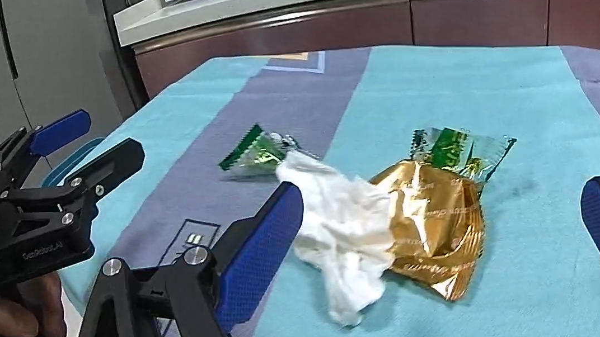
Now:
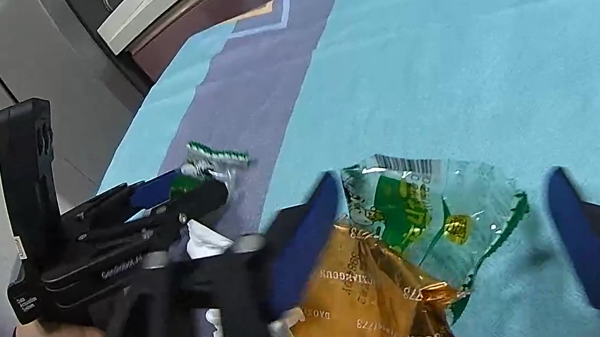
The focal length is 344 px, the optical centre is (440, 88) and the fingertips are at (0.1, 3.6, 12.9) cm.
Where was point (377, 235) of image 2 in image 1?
[430, 164]
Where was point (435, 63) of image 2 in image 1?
[447, 110]
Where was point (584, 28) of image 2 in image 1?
[537, 104]
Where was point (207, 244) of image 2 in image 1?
[301, 166]
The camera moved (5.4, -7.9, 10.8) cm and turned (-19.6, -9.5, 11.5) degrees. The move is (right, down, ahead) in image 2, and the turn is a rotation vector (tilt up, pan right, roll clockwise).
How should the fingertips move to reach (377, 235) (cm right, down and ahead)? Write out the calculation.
Same point in image 1: (430, 164)
Lens distortion: noticeable, but triangulation still works here
With the camera's turn undone = (430, 164) rotated by (19.6, 9.5, -11.5) degrees = (491, 40)
Parallax in y = 40 - 235 = -195 px
Pixels from centre = 40 - 88 = -48 px
Depth = (focal length * move down - pixels from centre * move ahead) / parallax = (344 * (-7.9) - (-48) * 10.8) / (-195) = (-2717.6 - (-518.4)) / (-195) = -2199.2 / (-195) = 11.3 cm
Right of the camera ≈ -2.2 cm
Down from the camera ≈ 5.2 cm
Offset = (right, down, depth) - fingertips = (-2.2, 5.2, 11.3) - (0.1, 3.6, 12.9) = (-2.3, 1.6, -1.6) cm
Is that point where the fingertips would close? maybe
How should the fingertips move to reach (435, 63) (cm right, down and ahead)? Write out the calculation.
Same point in image 1: (447, 110)
Lens distortion: small
With the camera's turn undone = (447, 110) rotated by (19.6, 9.5, -11.5) degrees = (499, -18)
Parallax in y = -18 - 63 = -81 px
Pixels from centre = -18 - 88 = -106 px
Depth = (focal length * move down - pixels from centre * move ahead) / parallax = (344 * (-7.9) - (-106) * 10.8) / (-81) = (-2717.6 - (-1144.8)) / (-81) = -1572.8 / (-81) = 19.4 cm
Right of the camera = (x - centre x) * depth / focal length = (435 - 440) * 19.4 / 344 = -0.3 cm
Down from the camera = (y - centre y) * depth / focal length = (63 - 88) * 19.4 / 344 = -1.4 cm
Offset = (right, down, depth) - fingertips = (-0.3, -1.4, 19.4) - (0.1, 3.6, 12.9) = (-0.4, -5.0, 6.5) cm
Is that point where the fingertips would close? no
